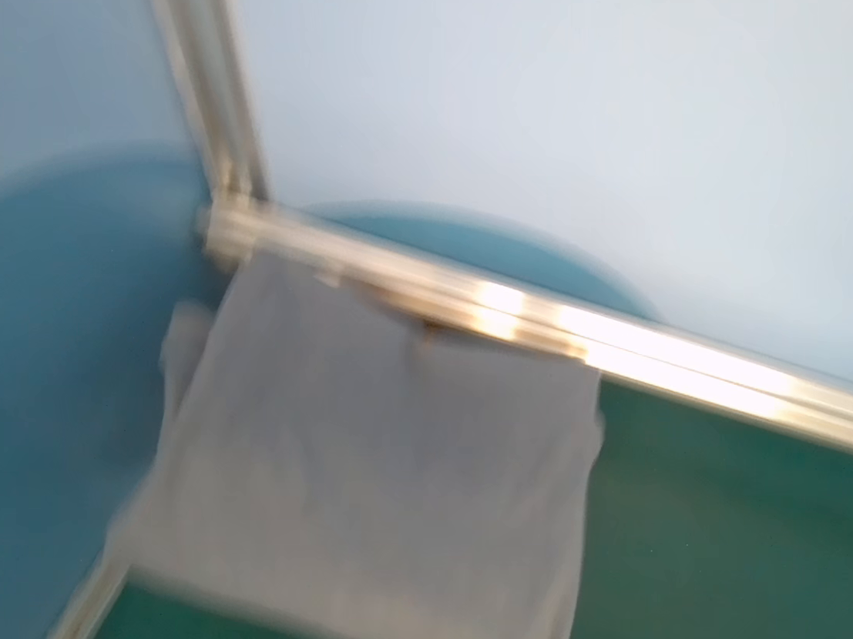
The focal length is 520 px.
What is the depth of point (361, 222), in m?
0.44
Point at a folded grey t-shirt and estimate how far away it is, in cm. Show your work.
Location: (382, 480)
Opposite edges: (164, 406), (583, 544)
Apparent span = sqrt((583 - 164)^2 + (544 - 406)^2) = 441 px
Actual span ≈ 25.9 cm
Depth = focal length * actual span / apparent span = 520 * 25.9 / 441 = 30.5 cm
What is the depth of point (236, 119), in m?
0.37
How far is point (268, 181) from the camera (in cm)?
42.5
